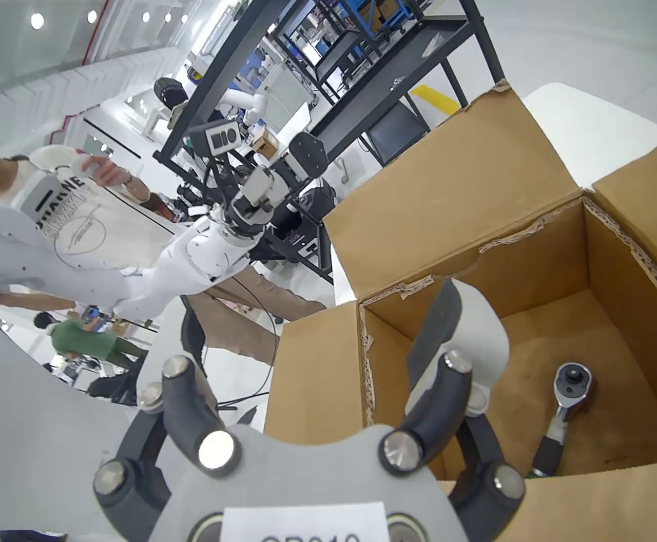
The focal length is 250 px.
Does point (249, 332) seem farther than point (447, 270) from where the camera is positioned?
Yes

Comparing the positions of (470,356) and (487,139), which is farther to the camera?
(487,139)

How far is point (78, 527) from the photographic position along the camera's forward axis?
0.935 ft

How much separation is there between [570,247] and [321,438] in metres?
0.310

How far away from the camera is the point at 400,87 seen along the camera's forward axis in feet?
1.840

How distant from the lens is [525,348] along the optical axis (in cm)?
29.4

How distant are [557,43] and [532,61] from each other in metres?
0.165

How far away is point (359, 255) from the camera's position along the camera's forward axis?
0.315 metres

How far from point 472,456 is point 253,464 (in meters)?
0.066

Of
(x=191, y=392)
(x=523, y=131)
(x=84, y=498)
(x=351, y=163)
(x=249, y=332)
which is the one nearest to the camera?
(x=191, y=392)

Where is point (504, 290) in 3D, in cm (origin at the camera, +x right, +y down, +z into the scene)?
(21.6, 2.0, 28.7)

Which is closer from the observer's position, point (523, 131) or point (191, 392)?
point (191, 392)

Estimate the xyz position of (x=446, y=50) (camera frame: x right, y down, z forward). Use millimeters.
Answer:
(272, -490, 499)

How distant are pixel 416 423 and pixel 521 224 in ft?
0.779

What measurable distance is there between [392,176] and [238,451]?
29.7 centimetres

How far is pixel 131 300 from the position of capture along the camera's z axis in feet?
1.719

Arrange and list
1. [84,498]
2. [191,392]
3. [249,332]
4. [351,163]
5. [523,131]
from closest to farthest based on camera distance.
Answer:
[191,392] < [523,131] < [84,498] < [249,332] < [351,163]

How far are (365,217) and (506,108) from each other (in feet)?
0.589

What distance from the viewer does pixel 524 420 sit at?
0.263 metres

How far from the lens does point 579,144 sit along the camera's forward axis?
0.351 metres

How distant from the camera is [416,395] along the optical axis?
3.05 inches

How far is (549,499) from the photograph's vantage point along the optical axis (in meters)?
0.130

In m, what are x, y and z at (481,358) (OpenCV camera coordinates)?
(0.050, 0.027, 0.077)
